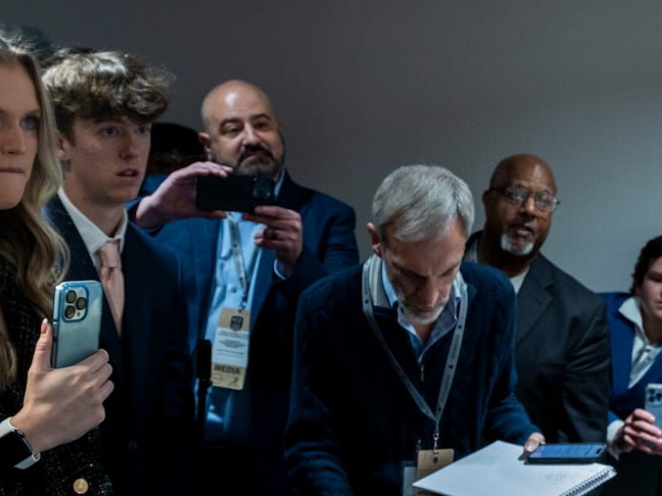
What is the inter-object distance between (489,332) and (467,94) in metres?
2.00

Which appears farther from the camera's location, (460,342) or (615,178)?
(615,178)

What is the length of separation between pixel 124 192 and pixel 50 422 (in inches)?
36.4

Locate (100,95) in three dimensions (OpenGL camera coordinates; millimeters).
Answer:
(-520, 346, -2432)

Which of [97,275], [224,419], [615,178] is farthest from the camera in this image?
[615,178]

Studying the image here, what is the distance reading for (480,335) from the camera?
2445 mm

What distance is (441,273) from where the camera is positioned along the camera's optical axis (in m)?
2.30

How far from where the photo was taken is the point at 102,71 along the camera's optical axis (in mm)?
2459

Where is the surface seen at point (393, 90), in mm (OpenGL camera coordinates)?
(274, 670, -4400)

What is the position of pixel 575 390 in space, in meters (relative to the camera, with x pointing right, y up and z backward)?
(0.74, -0.43, -3.04)

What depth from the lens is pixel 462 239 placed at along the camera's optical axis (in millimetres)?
2342

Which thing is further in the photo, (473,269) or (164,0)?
(164,0)

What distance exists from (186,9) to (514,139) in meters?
1.61

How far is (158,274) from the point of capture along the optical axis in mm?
2411

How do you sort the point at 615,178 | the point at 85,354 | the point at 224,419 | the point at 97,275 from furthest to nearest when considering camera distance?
the point at 615,178 → the point at 224,419 → the point at 97,275 → the point at 85,354

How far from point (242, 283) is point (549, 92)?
171cm

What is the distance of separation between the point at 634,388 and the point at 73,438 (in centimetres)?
232

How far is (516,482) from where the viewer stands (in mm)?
1961

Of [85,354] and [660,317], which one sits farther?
[660,317]

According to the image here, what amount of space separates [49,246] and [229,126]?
1703mm

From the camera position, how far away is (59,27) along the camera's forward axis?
491 cm

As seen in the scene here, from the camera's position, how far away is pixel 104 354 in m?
1.63

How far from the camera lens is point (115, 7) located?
4.82m
